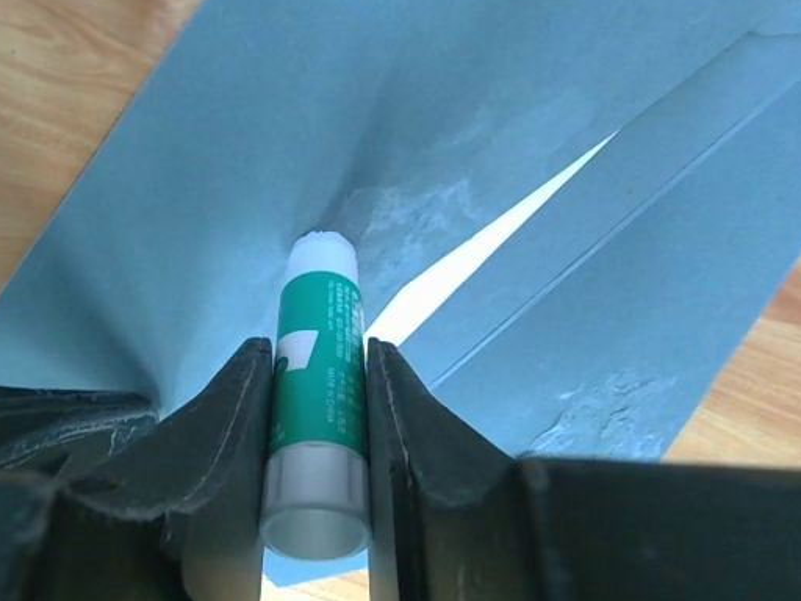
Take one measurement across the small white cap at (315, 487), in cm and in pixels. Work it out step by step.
True span ≈ 2.0 cm
Edges: (315, 442), (315, 561)
Apparent span = 561 − 442 = 119 px
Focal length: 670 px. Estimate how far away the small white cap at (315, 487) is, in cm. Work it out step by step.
Distance from the camera = focal length × true span / apparent span = 670 × 2.0 / 119 = 11.3 cm
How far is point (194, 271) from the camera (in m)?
0.179
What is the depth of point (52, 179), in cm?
17.1
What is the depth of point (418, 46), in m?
0.149
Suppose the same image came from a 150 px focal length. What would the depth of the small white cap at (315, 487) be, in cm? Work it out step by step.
Distance from the camera = focal length × true span / apparent span = 150 × 2.0 / 119 = 2.5 cm
